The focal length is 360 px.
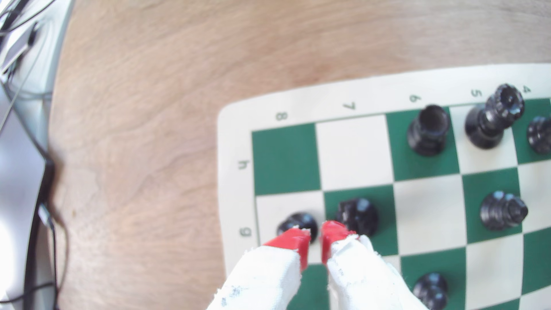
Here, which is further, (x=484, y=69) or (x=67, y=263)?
(x=67, y=263)

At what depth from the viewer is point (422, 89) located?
0.18 metres

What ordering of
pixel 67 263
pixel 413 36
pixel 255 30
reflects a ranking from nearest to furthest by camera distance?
pixel 413 36 → pixel 255 30 → pixel 67 263

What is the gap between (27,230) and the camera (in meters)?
0.24

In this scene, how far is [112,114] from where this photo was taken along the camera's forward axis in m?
0.24

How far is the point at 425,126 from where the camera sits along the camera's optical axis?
14.5 centimetres

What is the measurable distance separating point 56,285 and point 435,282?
0.30 m

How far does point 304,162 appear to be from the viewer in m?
0.19

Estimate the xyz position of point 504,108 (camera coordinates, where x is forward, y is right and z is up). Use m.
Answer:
(0.118, 0.088, 0.022)

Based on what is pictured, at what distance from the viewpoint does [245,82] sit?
8.20 inches

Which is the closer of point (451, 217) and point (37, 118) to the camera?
point (451, 217)

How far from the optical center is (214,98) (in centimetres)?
21.2

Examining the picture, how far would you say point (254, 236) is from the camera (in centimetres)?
19.2

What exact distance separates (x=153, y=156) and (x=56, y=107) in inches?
5.89

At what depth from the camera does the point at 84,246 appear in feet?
0.75

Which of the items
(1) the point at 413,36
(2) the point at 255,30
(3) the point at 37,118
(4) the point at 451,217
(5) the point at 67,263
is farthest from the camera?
(3) the point at 37,118

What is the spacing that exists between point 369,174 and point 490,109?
0.07 meters

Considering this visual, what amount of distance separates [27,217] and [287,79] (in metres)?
0.27

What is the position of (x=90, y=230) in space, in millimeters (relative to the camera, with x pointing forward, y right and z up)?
(228, -154, -53)

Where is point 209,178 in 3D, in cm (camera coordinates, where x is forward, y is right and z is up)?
(20.5, -4.7, -0.9)

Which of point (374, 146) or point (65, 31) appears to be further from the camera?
point (65, 31)

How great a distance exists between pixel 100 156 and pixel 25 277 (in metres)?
0.18

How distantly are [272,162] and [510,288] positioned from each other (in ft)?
0.52
